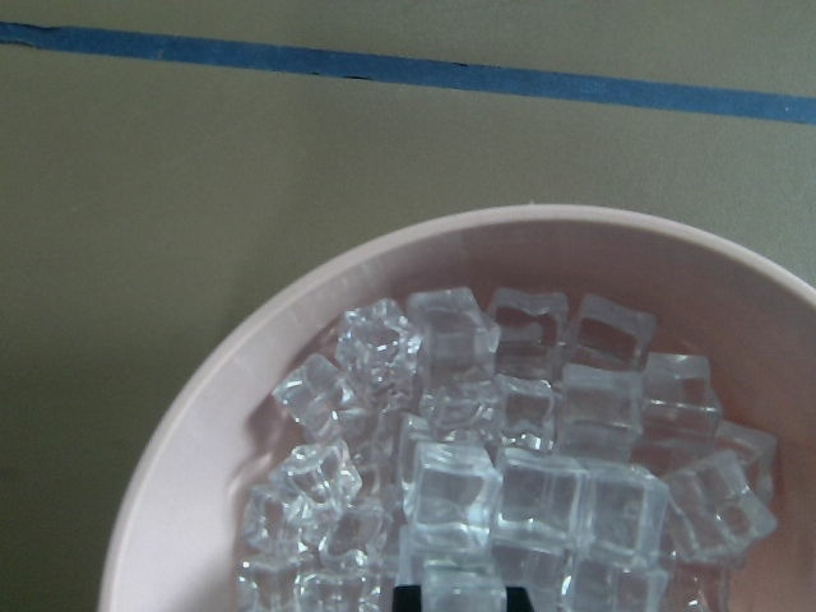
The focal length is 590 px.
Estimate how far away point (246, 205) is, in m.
0.229
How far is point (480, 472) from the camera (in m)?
0.173
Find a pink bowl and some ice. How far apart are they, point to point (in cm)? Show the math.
Pink bowl: pixel (723, 302), depth ≈ 15.0 cm
Ice: pixel (531, 319), depth ≈ 18.3 cm
Offset across the image ≈ 4.3 cm
Depth offset = 18.3 − 15.0 = 3.3 cm
Straight-line distance = √(offset across the image² + depth offset²) = √(4.3² + 3.3²) = 5.4 cm
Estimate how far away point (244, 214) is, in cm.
22.9
